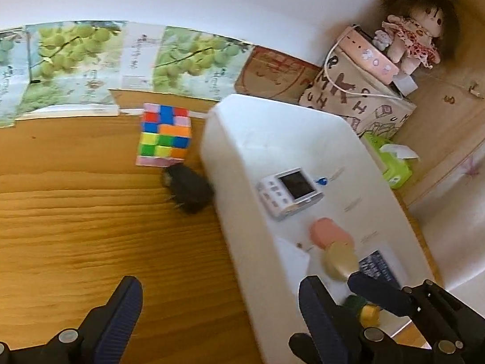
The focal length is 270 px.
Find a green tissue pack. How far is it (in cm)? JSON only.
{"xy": [395, 162], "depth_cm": 44.8}
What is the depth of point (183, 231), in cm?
29.3
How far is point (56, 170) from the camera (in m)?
0.273
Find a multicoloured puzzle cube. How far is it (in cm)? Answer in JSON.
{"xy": [165, 135], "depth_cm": 28.5}
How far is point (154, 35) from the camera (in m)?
0.349
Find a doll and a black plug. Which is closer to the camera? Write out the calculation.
Doll: pixel (417, 33), depth ≈ 32.5 cm
Black plug: pixel (189, 191), depth ≈ 29.4 cm
Compare the depths: 29.4 < 32.5
Closer to the camera: black plug
